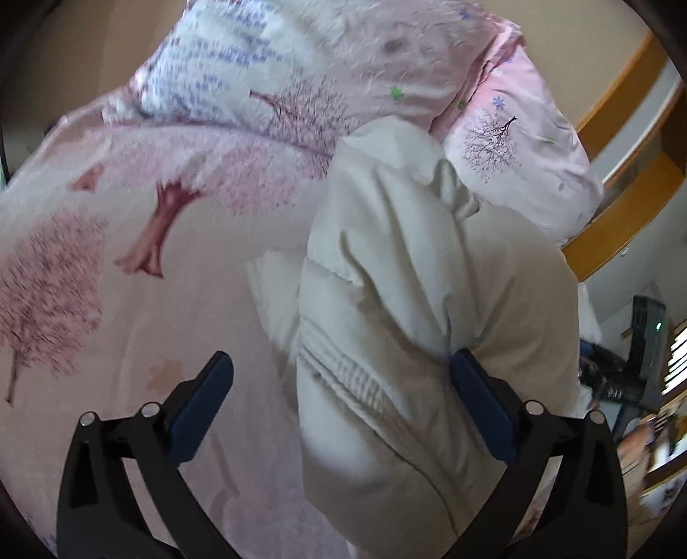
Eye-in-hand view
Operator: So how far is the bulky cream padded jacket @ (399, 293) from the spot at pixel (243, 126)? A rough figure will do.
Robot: 27 cm
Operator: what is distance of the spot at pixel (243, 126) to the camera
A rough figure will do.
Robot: 25 cm
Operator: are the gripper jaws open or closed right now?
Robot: The gripper jaws are open, spread well apart.
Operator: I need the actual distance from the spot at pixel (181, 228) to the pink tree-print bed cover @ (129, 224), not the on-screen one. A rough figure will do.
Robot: 4 cm
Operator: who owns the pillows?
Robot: Can't tell from a photo.
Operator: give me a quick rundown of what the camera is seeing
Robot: The view looks over a bed with pink tree-print bedding and matching pillows at the far end. A bulky off-white padded item is bunched up in front, with two dark gripper fingers with blue pads at the bottom. On the right there's wooden framing and some dark equipment.
